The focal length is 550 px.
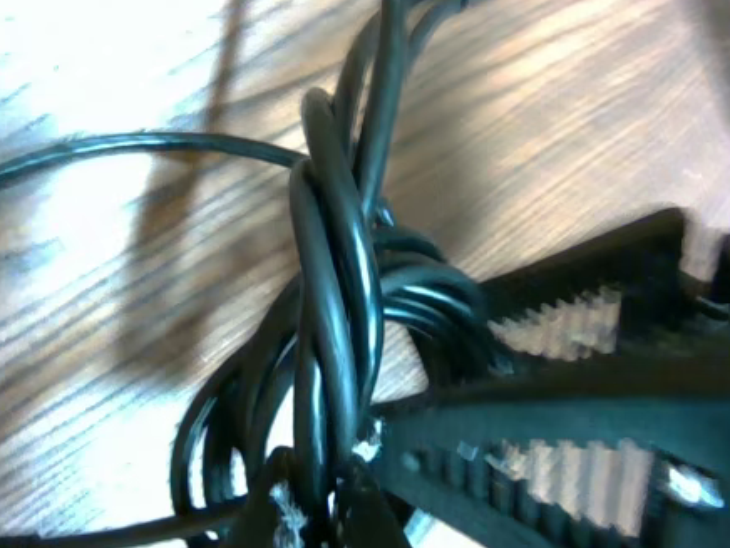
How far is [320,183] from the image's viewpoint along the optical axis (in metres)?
0.10

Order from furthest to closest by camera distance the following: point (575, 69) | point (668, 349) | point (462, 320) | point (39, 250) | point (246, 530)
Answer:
1. point (575, 69)
2. point (462, 320)
3. point (39, 250)
4. point (668, 349)
5. point (246, 530)

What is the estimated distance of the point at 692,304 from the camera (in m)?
0.14

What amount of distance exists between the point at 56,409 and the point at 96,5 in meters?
0.10

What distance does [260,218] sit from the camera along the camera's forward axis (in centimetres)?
15.6

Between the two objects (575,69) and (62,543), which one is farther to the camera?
(575,69)

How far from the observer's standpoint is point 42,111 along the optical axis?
0.389 feet

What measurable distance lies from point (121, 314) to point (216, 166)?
0.05 m

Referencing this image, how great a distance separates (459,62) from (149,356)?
138mm

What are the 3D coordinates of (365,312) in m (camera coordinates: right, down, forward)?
(0.000, 0.006, 0.091)

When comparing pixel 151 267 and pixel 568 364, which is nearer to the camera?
pixel 568 364

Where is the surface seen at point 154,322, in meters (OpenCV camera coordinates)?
(-0.057, 0.013, 0.143)

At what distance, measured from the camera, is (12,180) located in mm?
118

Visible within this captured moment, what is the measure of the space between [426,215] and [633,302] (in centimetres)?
7.2

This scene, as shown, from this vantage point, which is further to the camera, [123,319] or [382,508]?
[123,319]

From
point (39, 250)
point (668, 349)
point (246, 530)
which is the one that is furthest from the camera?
point (39, 250)

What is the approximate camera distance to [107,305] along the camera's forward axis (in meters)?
0.14

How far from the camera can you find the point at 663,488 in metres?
0.10

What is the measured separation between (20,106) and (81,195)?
23 millimetres

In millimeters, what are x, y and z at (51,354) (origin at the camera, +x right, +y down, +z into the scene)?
(-78, 20, 129)

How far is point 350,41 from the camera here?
0.531 ft

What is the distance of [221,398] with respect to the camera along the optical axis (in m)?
0.15

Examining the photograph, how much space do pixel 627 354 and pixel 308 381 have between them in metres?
0.05
